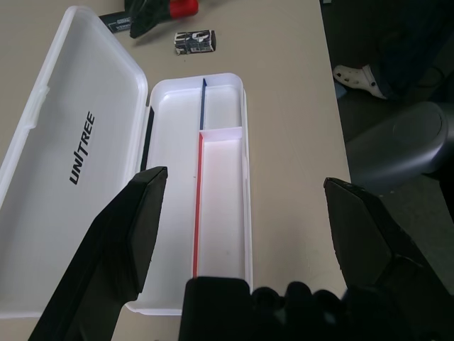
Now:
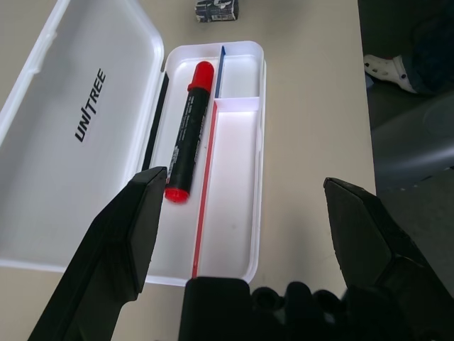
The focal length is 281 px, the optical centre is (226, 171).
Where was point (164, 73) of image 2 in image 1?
[150, 107]
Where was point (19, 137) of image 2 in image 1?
[19, 190]
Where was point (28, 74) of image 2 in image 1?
[24, 130]
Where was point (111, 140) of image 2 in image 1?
[104, 178]
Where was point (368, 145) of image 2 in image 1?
[345, 167]
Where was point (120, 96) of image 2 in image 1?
[109, 135]
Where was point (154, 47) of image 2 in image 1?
[139, 84]
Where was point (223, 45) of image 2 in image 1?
[204, 77]
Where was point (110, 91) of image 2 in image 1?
[100, 132]
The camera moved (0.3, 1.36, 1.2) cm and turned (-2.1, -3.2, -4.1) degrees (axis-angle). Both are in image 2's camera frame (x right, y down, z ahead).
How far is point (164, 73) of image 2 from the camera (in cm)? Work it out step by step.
Match in image 1: (150, 107)
Lens distortion: small
Without the rotation = (150, 107) rotated by (2.1, 3.2, 4.1) degrees = (171, 92)
Parallax in y = 92 − 73 = 19 px
Pixels from centre = 92 − 171 = -79 px
Depth = (focal length × move down − pixels from centre × move ahead) / parallax = (281 × 1.36 − (-79) × 1.2) / 19 = (382.16 − (-94.8)) / 19 = 476.96 / 19 = 25.1 cm
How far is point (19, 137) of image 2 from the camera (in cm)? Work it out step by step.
Match in image 1: (19, 190)
Lens distortion: small
Without the rotation = (19, 190) rotated by (2.1, 3.2, 4.1) degrees = (42, 165)
Parallax in y = 165 − 137 = 28 px
Pixels from centre = 165 − 171 = -6 px
Depth = (focal length × move down − pixels from centre × move ahead) / parallax = (281 × 1.36 − (-6) × 1.2) / 28 = (382.16 − (-7.2)) / 28 = 389.36 / 28 = 13.9 cm
